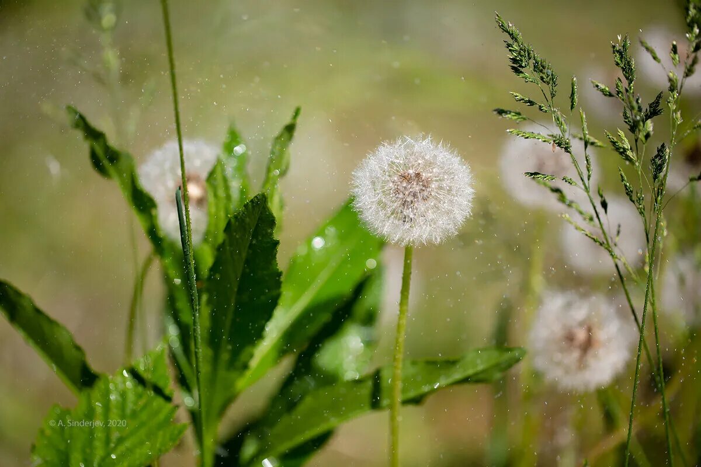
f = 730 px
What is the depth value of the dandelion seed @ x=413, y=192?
Around 26.9 cm

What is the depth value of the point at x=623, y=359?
Around 34.3 cm

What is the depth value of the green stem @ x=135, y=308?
Around 32.0 cm

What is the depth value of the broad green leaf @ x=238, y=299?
Around 27.4 cm

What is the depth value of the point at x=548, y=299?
Around 35.4 cm

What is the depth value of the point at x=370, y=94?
Around 36.7 cm

